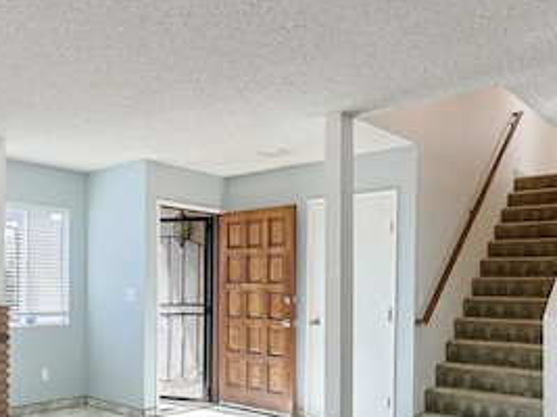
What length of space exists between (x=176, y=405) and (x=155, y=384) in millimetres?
620

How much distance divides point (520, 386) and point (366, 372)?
4.01ft

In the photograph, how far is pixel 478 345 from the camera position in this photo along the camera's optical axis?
5853 mm

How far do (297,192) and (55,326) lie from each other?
2754mm

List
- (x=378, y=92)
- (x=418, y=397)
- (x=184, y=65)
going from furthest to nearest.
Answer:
(x=418, y=397), (x=378, y=92), (x=184, y=65)

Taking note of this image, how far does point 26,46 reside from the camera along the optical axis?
3063 millimetres

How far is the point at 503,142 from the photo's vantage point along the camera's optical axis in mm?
7546

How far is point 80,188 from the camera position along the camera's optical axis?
6.23 metres

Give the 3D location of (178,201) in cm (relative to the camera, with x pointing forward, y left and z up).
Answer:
(616, 103, 6)

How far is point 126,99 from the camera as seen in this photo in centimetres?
397

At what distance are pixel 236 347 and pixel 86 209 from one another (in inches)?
84.3

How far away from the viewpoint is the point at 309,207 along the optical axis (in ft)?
20.1

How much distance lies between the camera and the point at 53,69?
3398 millimetres

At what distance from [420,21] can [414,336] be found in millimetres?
3022

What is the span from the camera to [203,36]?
3082mm

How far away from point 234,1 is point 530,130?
6660 millimetres

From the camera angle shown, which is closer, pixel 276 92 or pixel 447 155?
pixel 276 92

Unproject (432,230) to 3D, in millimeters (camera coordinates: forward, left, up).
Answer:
(5825, -1302, -230)

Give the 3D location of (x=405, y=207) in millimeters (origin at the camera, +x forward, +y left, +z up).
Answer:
(5582, -1024, -24)

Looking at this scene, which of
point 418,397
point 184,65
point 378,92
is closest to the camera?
point 184,65

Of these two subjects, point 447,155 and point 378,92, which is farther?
point 447,155

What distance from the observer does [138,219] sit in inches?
229

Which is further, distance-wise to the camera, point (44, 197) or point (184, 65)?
point (44, 197)
